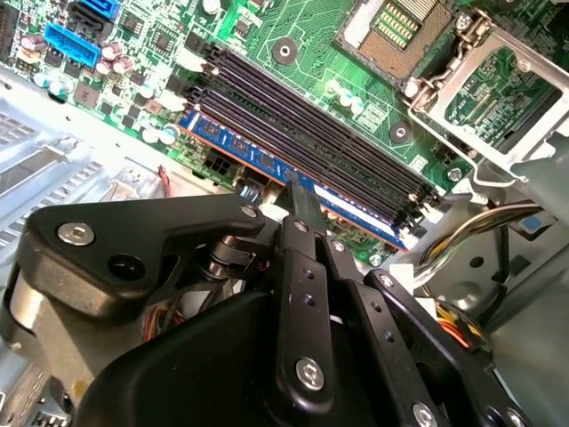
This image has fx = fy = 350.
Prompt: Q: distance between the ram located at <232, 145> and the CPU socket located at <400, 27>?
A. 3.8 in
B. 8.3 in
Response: A

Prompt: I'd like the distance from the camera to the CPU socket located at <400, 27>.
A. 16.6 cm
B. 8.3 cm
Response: A

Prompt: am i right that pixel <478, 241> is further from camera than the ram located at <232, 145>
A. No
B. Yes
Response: B

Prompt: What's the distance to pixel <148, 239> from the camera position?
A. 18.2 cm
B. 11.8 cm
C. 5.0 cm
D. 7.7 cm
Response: D

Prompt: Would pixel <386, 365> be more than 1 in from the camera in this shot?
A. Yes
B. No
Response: A

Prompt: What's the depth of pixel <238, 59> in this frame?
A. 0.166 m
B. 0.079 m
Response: A

